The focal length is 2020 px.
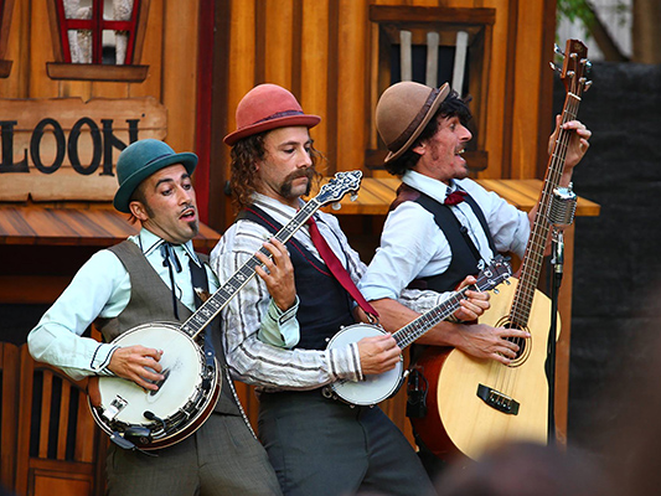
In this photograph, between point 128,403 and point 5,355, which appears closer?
point 128,403

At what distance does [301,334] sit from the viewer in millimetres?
7277

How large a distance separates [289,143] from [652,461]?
555 cm

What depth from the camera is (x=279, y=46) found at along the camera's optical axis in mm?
10280

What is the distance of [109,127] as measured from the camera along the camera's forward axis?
31.6 feet

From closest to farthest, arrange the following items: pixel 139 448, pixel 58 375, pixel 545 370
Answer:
pixel 139 448 → pixel 545 370 → pixel 58 375

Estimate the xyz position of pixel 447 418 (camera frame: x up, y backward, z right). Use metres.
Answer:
(-0.63, -7.51, 0.43)

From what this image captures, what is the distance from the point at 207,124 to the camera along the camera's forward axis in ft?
32.8

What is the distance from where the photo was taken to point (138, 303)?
274 inches

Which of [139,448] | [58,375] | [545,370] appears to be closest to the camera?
[139,448]

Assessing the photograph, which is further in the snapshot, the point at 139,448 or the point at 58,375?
the point at 58,375

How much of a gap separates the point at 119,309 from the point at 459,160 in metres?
1.85

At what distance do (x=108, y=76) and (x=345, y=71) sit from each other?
1.32m

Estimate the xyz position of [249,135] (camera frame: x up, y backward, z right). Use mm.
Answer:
(429, -7713, -308)

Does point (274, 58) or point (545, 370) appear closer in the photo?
point (545, 370)

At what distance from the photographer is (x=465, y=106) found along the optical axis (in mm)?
8387

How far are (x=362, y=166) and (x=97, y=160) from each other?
5.05ft

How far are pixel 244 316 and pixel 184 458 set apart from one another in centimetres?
58

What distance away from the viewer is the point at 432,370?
769 centimetres

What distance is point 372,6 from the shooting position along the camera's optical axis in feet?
34.0

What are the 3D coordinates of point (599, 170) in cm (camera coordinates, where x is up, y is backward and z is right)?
(49, -1265, 169)

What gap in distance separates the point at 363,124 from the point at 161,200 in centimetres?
331

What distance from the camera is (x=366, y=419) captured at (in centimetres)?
740
